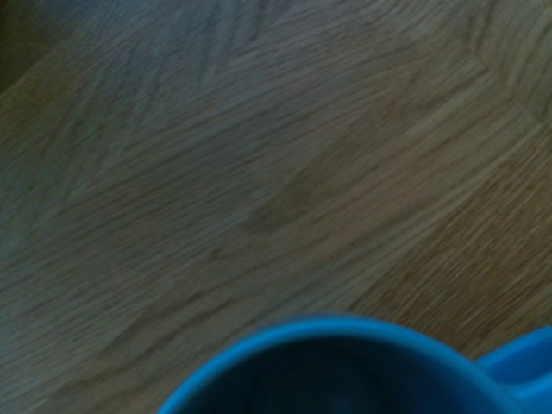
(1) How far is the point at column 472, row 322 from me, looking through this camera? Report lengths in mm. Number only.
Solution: 199
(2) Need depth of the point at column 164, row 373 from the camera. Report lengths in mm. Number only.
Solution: 197
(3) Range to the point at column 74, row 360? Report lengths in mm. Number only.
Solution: 197
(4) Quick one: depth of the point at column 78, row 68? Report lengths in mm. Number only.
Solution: 209
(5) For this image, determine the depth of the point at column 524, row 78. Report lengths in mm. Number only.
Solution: 209
